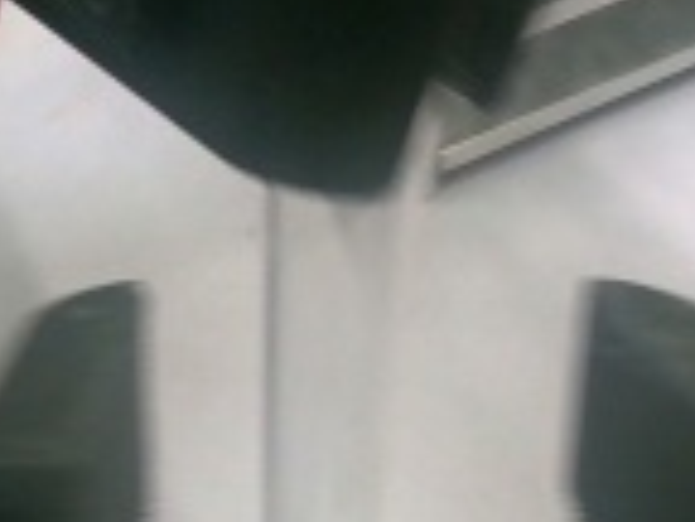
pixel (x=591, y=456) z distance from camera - 9.9 cm
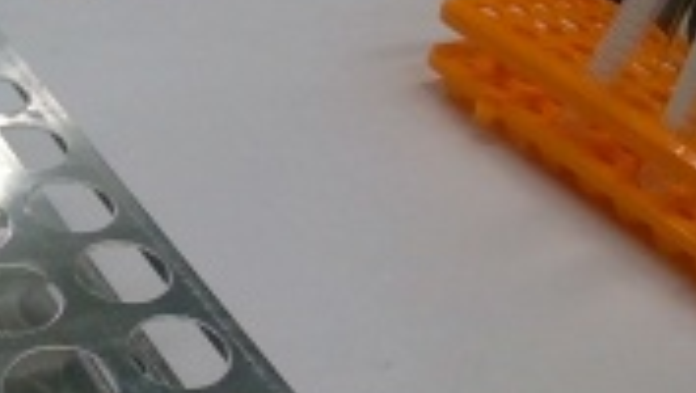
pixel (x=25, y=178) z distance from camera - 18.6 cm
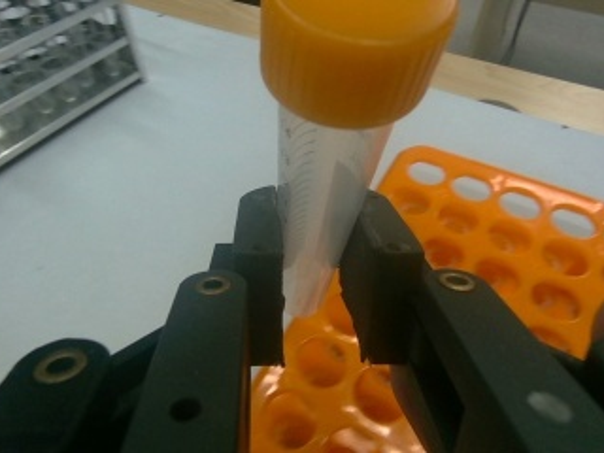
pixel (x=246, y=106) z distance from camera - 32.7 cm
